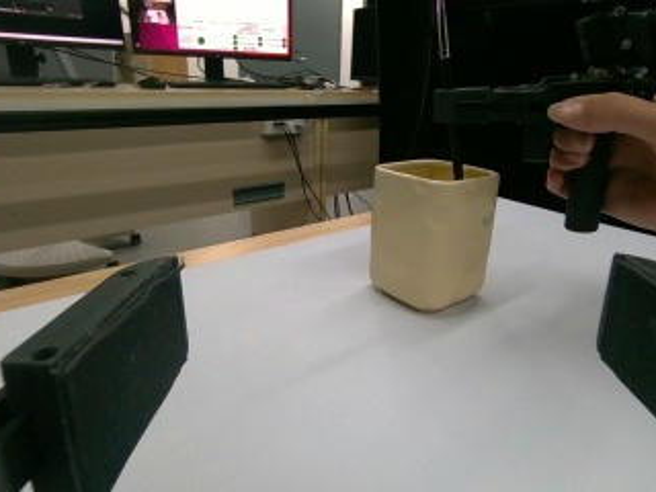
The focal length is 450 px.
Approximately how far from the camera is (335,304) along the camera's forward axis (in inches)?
14.79

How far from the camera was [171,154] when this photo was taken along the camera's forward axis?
141.6 cm

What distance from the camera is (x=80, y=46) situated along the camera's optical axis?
151.3cm

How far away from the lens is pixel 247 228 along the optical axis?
2319 mm

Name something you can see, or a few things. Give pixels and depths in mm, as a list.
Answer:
- cream cup (433, 234): 330 mm

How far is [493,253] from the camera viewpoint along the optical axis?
0.488 m

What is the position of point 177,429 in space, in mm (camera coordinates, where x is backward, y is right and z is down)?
(-242, -81, 99)

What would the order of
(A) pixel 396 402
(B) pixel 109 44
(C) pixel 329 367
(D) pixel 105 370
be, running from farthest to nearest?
(B) pixel 109 44
(C) pixel 329 367
(A) pixel 396 402
(D) pixel 105 370

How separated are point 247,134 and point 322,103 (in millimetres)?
285

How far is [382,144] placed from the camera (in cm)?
154.7

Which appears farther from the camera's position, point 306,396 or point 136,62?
point 136,62

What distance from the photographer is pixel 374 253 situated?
15.01 inches

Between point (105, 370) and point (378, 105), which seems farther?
point (378, 105)

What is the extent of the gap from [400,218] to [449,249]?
0.146 ft

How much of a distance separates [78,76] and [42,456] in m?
2.120

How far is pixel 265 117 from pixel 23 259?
112.0 centimetres

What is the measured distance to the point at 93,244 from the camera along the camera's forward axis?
2011 mm

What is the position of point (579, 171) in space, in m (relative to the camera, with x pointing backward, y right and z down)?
(-0.311, 0.180, -0.054)
